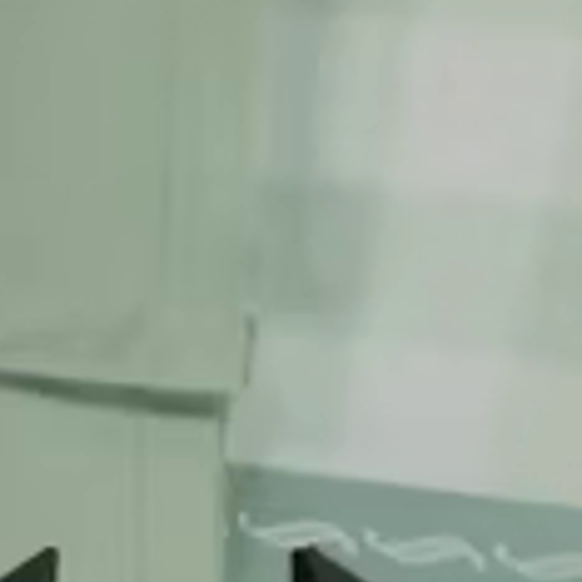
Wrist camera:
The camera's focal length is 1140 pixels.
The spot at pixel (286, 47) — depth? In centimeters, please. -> Around 26.8 cm.
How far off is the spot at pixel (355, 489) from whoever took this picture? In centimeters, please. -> Maybe 30.6 cm.
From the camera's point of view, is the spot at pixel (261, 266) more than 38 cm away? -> no
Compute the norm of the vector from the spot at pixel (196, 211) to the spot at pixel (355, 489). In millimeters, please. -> About 87 mm, straight-line.
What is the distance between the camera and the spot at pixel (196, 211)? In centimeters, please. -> Somewhere near 28.2 cm.
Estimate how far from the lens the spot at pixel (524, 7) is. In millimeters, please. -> The depth is 263 mm.
